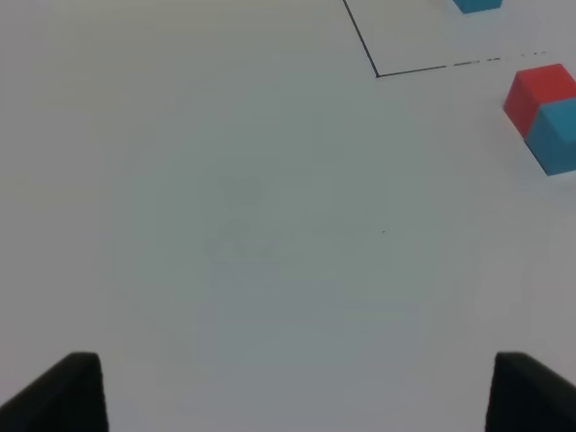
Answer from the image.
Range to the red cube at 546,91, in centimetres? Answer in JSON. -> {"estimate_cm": 46.0}
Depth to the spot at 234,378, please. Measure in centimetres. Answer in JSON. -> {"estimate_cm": 35.2}
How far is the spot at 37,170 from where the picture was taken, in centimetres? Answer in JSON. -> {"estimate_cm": 47.7}
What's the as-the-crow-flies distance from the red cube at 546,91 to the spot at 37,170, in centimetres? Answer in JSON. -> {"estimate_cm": 40.0}
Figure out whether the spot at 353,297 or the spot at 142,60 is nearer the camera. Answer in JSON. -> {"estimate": "spot at 353,297"}
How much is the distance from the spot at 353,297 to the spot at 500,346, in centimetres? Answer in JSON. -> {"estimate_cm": 9.2}
